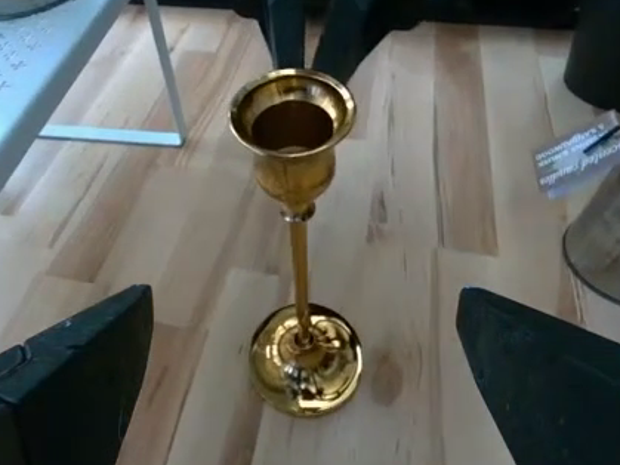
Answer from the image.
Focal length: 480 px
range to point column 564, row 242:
34 cm
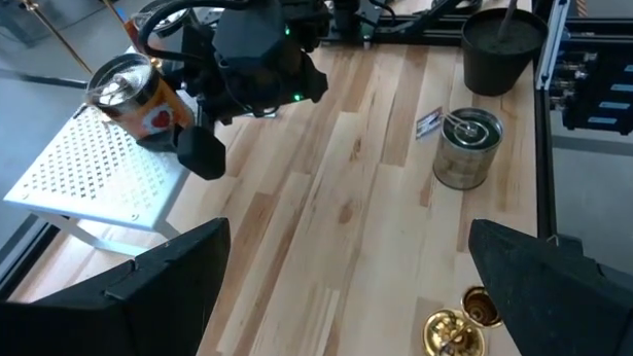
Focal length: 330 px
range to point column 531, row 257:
8 cm
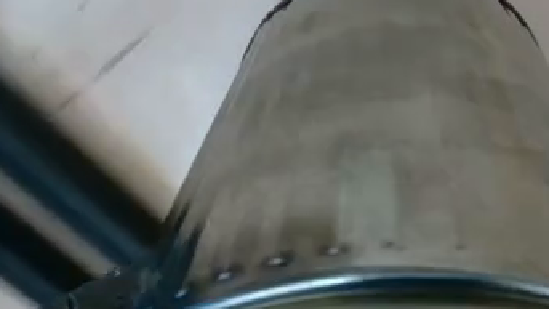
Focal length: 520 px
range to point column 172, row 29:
17 cm
